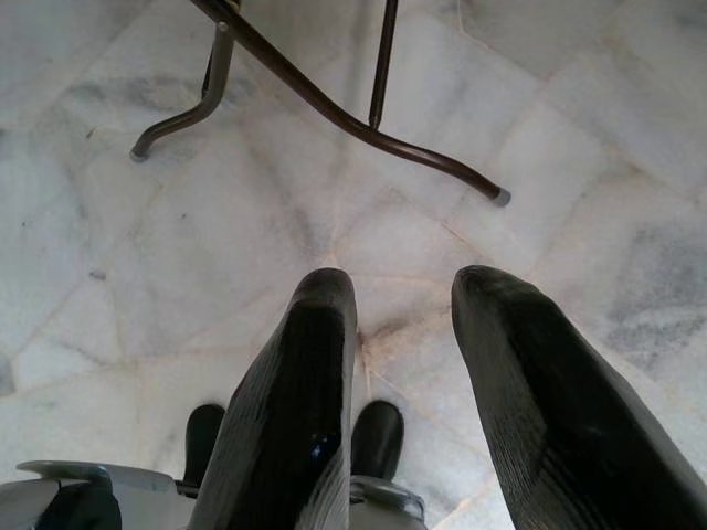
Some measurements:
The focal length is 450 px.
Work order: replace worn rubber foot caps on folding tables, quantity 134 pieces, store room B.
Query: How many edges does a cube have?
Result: 12 edges
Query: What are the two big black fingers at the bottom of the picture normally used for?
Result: Gripping and picking up objects
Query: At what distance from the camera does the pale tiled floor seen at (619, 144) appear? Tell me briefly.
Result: Approximately 69.3 cm.
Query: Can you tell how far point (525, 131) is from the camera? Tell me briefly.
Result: Maybe 71.4 cm.
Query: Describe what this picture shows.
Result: Two black gripper fingers point out over a pale, marble-like floor, with curved brown metal legs near the top and two smaller dark rounded tips near the bottom.
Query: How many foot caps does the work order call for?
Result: 134 pieces
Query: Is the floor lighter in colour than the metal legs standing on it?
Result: Yes, the floor is lighter than the metal legs.
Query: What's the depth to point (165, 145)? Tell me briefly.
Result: Roughly 80.8 cm.
